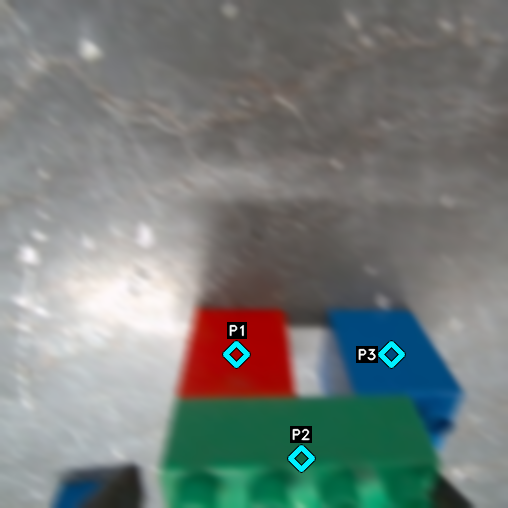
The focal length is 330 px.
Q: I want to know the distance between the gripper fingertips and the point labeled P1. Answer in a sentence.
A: The point labeled P1 is located 0.037 metres from the end effector's fingertips.
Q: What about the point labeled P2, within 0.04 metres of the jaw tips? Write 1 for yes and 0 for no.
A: 1
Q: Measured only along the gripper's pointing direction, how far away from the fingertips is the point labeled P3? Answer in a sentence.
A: The point labeled P3 lies ahead of the gripper tips, along the gripper axis, by 0.024 metres.
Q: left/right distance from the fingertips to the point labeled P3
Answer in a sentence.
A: The lateral move that lines the hand up with the point labeled P3 is 0.034 metres right.
